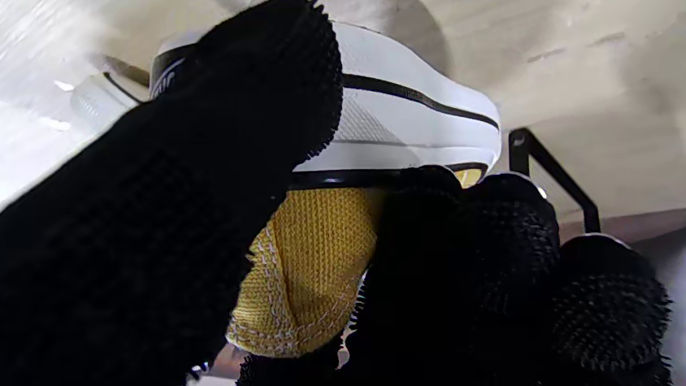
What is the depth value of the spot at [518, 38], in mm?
approximately 257 mm

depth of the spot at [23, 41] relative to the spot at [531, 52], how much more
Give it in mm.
approximately 53 mm

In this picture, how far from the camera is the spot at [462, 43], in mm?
approximately 266 mm

